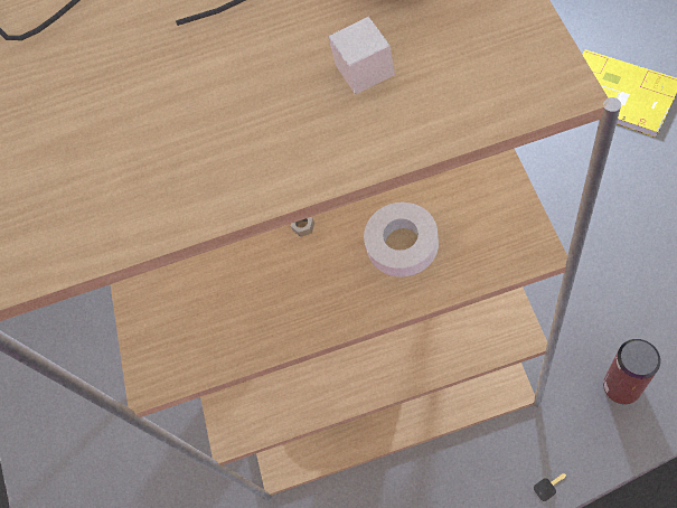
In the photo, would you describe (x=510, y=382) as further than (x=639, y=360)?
Yes

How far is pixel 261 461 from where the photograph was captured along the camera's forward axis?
3.562ft

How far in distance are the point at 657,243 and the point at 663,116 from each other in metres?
0.230

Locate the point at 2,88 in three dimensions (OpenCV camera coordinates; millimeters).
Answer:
(-236, -116, 532)

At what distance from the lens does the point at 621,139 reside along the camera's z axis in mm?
1228

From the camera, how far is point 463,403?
1.071 meters

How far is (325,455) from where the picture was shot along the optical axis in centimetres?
107.3

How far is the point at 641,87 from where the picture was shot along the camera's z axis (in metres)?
1.245

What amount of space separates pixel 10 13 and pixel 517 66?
0.379m

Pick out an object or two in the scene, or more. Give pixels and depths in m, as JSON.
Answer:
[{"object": "book", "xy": [636, 92], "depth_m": 1.243}, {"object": "can", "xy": [631, 370], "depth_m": 0.929}, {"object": "block", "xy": [361, 55], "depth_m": 0.453}]

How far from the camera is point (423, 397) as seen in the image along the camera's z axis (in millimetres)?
1084

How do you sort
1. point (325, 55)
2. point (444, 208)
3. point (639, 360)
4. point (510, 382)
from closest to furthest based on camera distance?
point (325, 55), point (444, 208), point (639, 360), point (510, 382)

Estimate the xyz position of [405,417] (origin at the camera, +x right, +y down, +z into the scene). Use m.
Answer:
(0.097, 0.236, 1.076)

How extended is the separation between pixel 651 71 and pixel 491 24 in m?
0.904

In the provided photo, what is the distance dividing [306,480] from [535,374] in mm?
364

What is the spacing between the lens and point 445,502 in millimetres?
1028

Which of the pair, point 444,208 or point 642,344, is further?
point 642,344

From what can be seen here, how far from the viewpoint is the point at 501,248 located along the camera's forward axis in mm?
663
